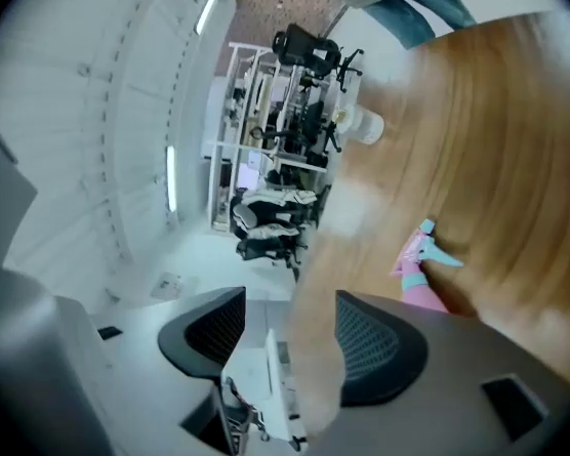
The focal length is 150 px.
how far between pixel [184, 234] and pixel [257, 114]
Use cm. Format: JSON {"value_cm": 286.0}
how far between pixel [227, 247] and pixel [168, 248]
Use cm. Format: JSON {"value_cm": 111.9}
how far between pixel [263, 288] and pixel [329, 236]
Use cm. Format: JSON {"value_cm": 211.8}
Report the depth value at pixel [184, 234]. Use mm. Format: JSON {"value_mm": 3083}
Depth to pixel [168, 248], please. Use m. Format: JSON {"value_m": 2.541}
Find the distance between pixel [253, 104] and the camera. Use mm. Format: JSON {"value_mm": 2389}
